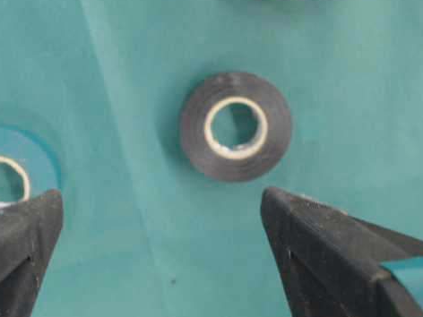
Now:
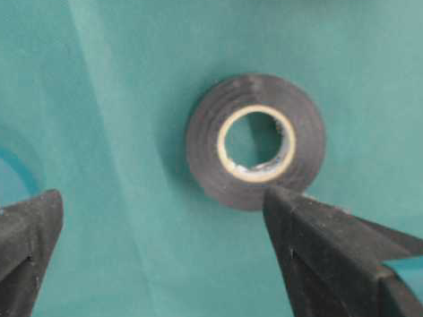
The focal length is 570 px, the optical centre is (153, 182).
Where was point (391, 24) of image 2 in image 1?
[345, 31]
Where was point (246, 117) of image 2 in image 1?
[228, 107]
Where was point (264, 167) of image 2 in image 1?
[243, 147]
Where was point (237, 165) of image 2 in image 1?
[221, 145]
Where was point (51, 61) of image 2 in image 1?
[70, 61]
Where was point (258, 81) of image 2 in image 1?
[237, 78]
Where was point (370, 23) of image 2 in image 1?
[329, 30]
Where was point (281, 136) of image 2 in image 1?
[257, 122]
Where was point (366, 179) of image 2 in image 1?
[326, 157]
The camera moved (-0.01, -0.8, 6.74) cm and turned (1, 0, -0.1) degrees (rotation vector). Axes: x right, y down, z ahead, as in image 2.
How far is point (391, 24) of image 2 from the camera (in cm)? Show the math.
In image 1: (345, 31)
Lens distortion: small
Without the rotation = (345, 31) rotated by (-1, 0, 0.1) degrees = (344, 42)
Parallax in x = 344 - 391 = -47 px
Pixels from centre = 344 - 153 = 191 px
Depth = (focal length * move right - pixels from centre * move ahead) / parallax = (570 * (-0.01) - 191 * 6.74) / (-47) = (-5.7 - 1287.34) / (-47) = -1293.04 / (-47) = 27.5 cm
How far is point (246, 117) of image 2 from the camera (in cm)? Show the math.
In image 1: (228, 107)
Lens distortion: small
Without the rotation = (228, 107) rotated by (-1, 0, 0.1) degrees = (228, 117)
Parallax in x = 228 - 246 = -18 px
Pixels from centre = 228 - 153 = 75 px
Depth = (focal length * move right - pixels from centre * move ahead) / parallax = (570 * (-0.01) - 75 * 6.74) / (-18) = (-5.7 - 505.5) / (-18) = -511.2 / (-18) = 28.4 cm
